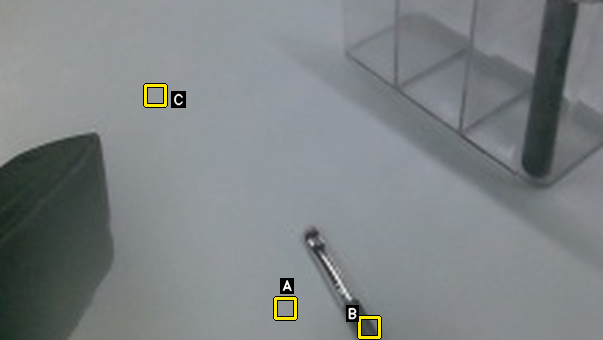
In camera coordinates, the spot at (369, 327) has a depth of 19.2 cm.
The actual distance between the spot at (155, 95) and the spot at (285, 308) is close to 13.6 cm.
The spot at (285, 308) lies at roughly 20.3 cm from the camera.
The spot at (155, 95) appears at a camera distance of 28.8 cm.
